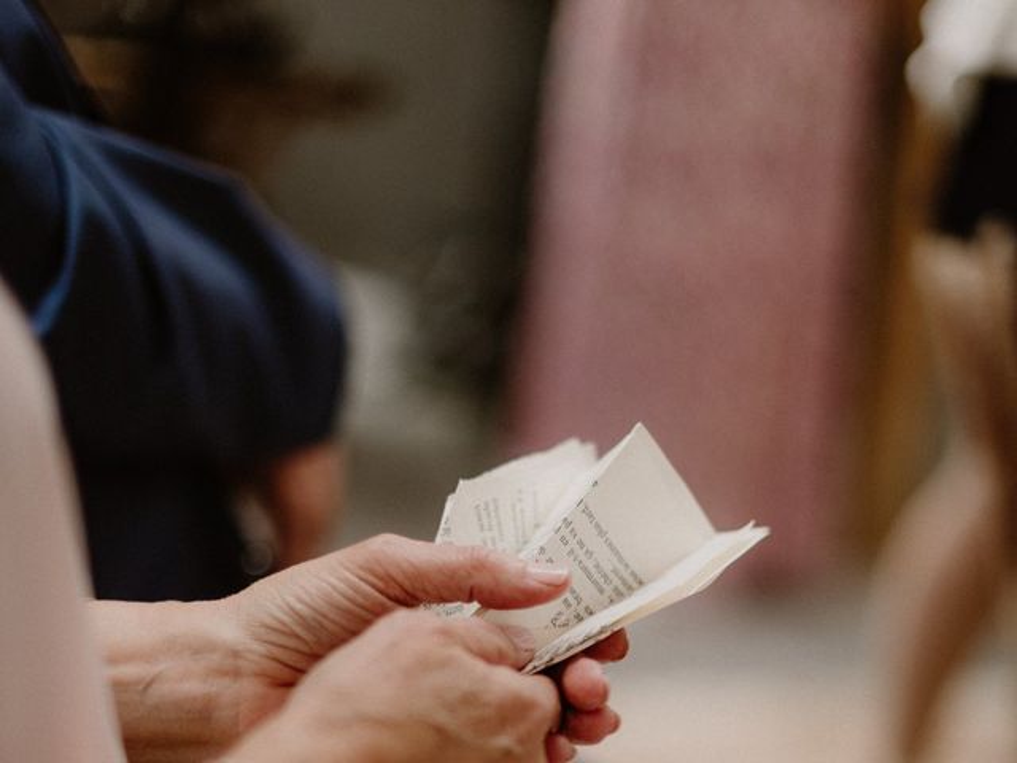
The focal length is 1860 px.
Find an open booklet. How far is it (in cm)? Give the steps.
Position in the image: (593, 536)
Edge pixels: (440, 533), (761, 539)
Size in pixels = √((761 - 440)² + (539 - 533)²) = 321 px
Real size ≈ 11.5 cm
Distance = focal length × real size / size in pixels = 1860 × 11.5 / 321 = 66.6 cm
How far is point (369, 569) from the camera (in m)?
0.646
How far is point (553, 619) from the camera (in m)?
0.659
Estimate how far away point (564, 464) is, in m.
0.695
